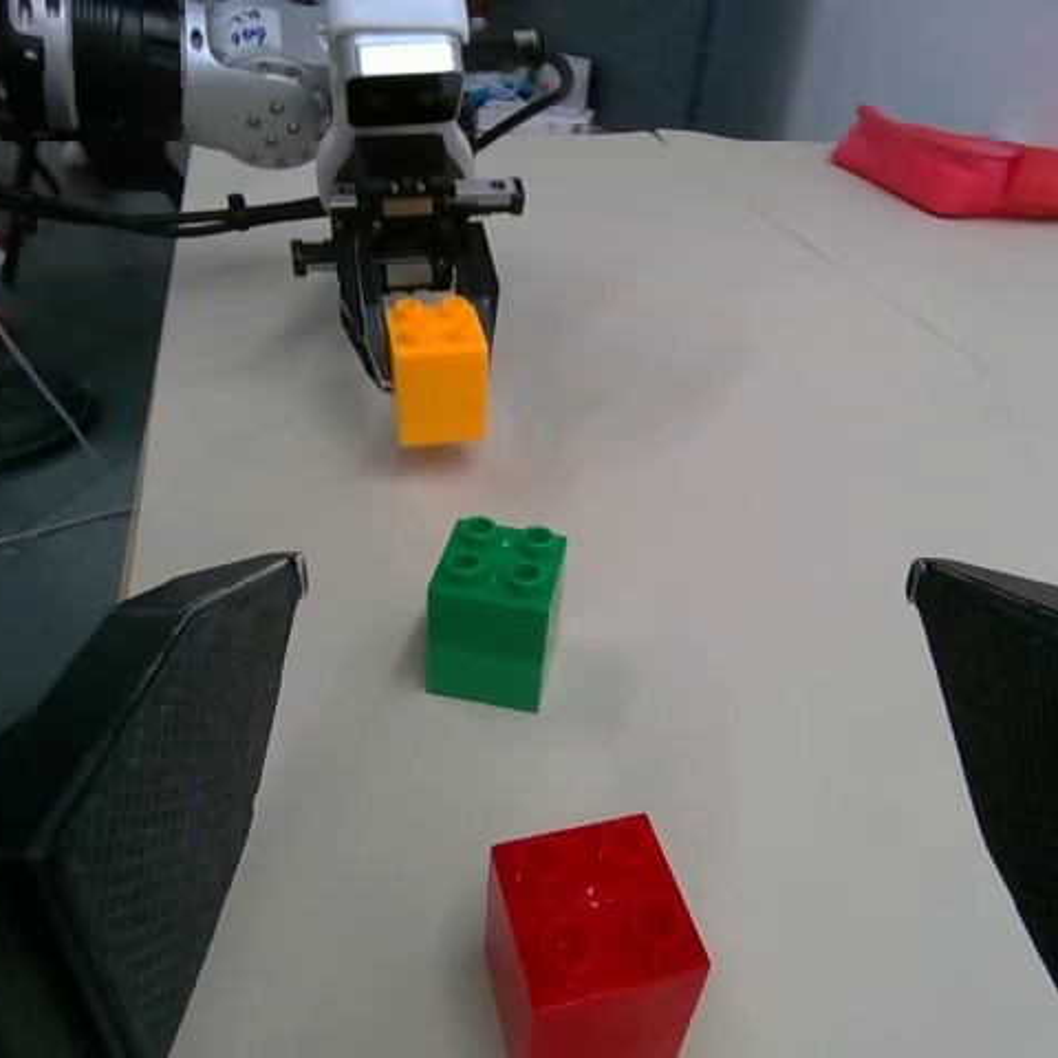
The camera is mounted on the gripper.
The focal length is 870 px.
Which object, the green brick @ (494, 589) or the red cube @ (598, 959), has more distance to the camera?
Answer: The green brick
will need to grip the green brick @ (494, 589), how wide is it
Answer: Around 3.2 cm
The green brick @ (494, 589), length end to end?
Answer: Around 4.6 cm
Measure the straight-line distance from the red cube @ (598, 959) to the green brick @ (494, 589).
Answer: Around 9.7 cm
